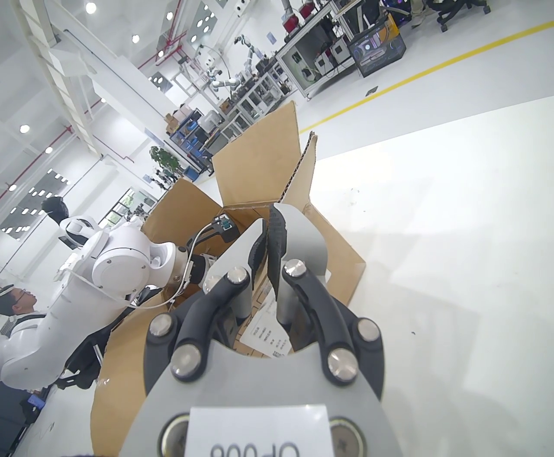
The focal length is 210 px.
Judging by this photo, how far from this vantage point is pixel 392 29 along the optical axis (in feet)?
6.597

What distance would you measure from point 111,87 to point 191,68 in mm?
2159

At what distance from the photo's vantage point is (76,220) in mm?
1593

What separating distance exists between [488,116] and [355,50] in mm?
2860

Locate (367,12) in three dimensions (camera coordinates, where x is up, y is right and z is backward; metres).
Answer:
(2.493, 1.165, -2.235)

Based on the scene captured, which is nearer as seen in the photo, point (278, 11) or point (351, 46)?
point (351, 46)

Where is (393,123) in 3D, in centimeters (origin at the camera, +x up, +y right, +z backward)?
(77.7, 96.1, -155.2)

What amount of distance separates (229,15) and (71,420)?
311.25 inches

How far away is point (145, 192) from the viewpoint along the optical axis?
21.163ft

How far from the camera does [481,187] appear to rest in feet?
0.880

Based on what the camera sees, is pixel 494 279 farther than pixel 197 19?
No

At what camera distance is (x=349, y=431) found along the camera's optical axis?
49 mm

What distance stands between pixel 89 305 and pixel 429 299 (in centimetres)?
45.4

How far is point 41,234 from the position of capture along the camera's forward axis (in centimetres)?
519.2

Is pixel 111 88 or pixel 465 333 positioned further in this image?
pixel 111 88

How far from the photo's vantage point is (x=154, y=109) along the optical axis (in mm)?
5107

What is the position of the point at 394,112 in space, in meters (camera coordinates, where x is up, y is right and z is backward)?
(0.911, 1.024, -1.629)

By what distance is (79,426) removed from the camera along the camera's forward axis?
6.148ft

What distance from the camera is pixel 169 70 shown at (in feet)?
18.892

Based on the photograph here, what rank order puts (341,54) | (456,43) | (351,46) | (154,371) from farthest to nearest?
(341,54), (351,46), (456,43), (154,371)

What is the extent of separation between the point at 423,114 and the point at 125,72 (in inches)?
240.21

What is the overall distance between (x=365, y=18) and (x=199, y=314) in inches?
137.71

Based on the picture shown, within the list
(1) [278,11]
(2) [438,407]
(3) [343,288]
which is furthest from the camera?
(1) [278,11]
